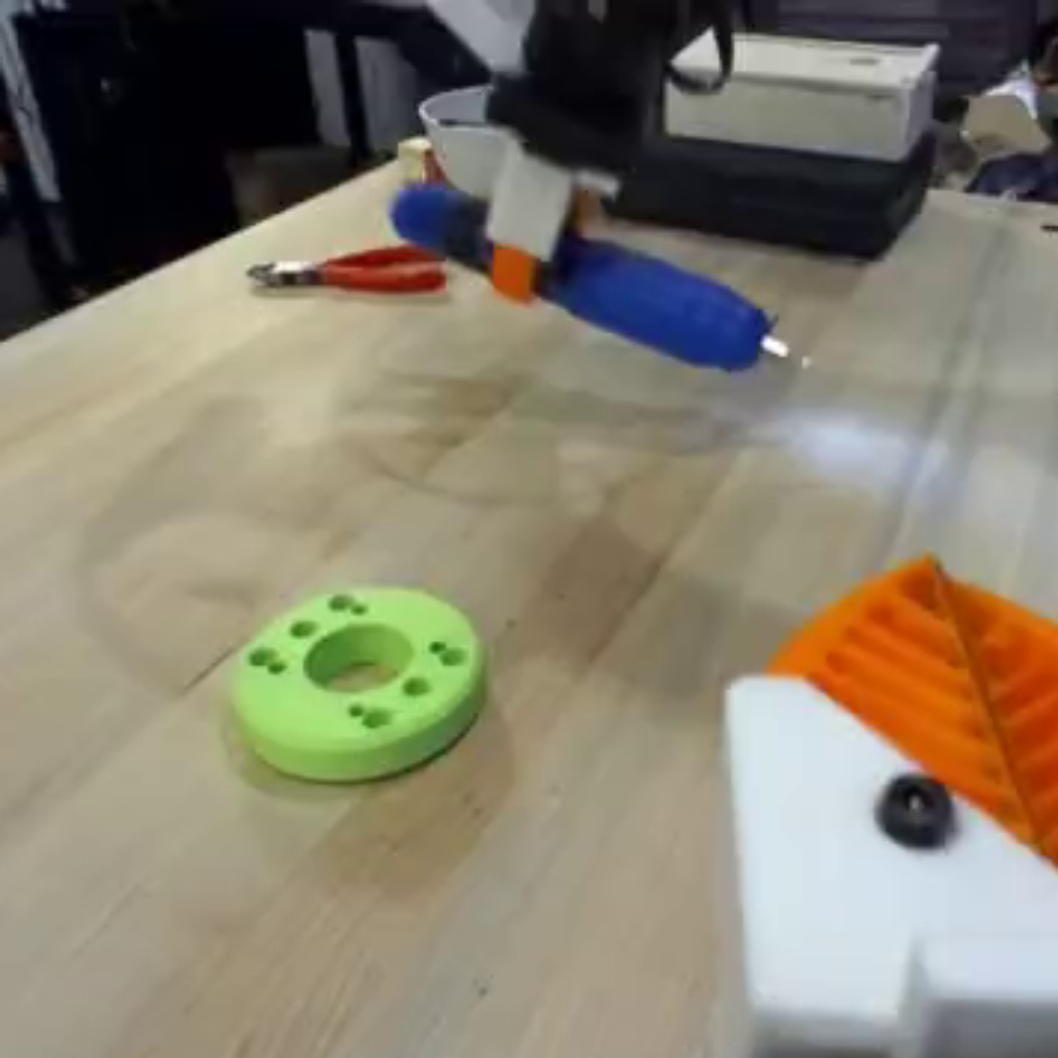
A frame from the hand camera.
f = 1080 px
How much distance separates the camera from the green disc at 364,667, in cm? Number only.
41.4
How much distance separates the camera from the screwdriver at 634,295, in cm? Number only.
50.0
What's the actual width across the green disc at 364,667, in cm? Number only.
8.7
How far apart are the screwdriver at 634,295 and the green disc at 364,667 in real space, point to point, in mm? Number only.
209
